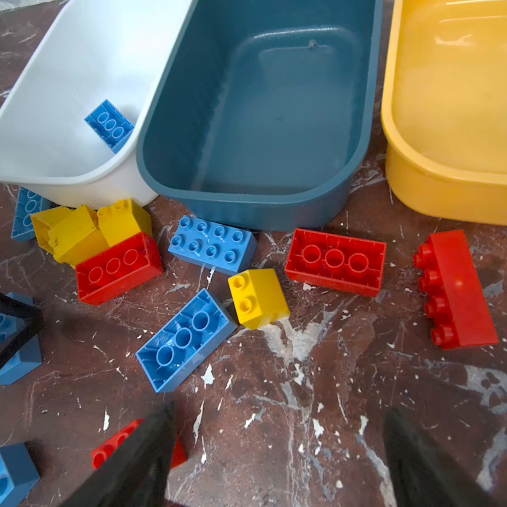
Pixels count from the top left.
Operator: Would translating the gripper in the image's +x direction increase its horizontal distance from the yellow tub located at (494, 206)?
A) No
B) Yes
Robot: A
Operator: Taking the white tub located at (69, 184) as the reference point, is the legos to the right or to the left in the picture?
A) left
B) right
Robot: B
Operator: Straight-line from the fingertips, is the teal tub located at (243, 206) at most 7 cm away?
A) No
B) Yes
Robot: A
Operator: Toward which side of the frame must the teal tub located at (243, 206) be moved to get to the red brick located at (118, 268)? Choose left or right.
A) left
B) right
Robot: A
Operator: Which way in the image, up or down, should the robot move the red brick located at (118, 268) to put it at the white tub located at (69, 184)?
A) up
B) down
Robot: A
